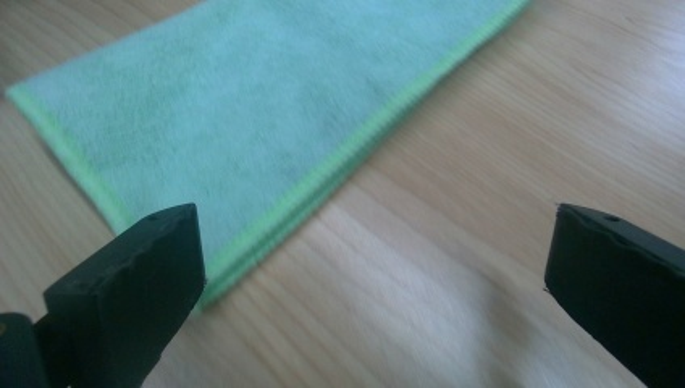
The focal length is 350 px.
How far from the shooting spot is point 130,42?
179 millimetres

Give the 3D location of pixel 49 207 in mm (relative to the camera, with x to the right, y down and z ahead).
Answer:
(-116, 6, 138)

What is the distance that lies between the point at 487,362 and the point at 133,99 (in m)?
0.174

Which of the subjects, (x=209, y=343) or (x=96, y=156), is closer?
(x=209, y=343)

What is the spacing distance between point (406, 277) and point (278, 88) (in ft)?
0.321

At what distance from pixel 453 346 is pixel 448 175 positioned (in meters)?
0.061

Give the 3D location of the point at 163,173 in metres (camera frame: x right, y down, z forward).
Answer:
(-0.070, -0.008, 0.137)

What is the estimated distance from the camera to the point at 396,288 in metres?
0.115

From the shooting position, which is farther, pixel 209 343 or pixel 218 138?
pixel 218 138

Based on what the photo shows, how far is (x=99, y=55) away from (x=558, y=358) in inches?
9.12

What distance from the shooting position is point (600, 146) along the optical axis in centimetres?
13.7

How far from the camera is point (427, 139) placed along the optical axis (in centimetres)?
14.3

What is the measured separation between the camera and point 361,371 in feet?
0.340

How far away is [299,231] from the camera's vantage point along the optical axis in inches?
4.97

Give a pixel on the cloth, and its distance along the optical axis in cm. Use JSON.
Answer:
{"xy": [259, 104], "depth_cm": 15.2}

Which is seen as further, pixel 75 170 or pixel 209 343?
pixel 75 170

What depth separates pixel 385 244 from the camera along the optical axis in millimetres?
122

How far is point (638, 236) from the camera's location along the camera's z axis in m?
0.067
